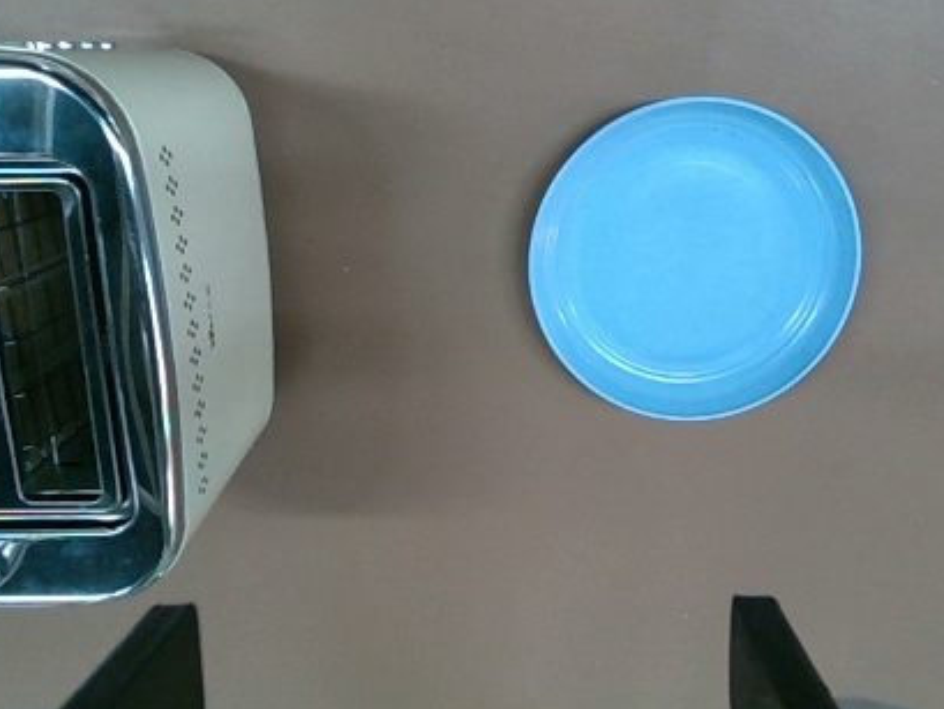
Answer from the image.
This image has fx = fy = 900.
Question: Please work out how wide the plate located at (693, 262) is.
Answer: Just about 8 inches.

Question: Seen from the camera, which is farther off, the plate located at (693, 262) or the toaster?
Answer: It's the plate.

Question: Say how far the plate located at (693, 262) is from the toaster located at (84, 178).
Answer: About 13 inches.

